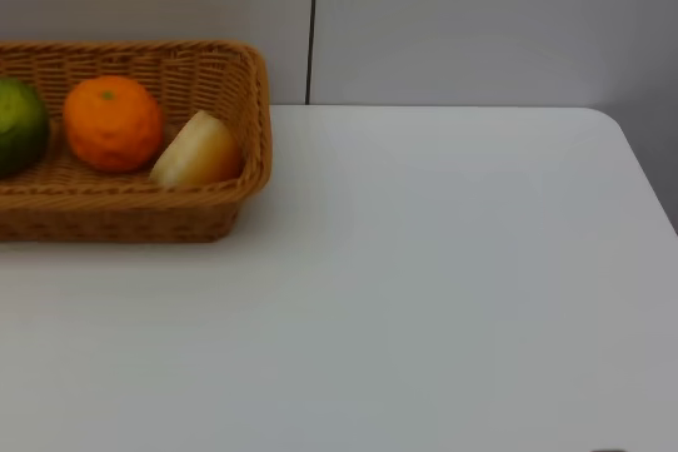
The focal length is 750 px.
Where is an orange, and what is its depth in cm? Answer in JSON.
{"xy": [111, 115], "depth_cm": 54.6}
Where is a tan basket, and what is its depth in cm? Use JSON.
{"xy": [59, 200], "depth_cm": 47.4}
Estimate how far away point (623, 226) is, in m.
0.571
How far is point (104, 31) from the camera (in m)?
0.619
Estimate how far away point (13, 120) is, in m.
0.533
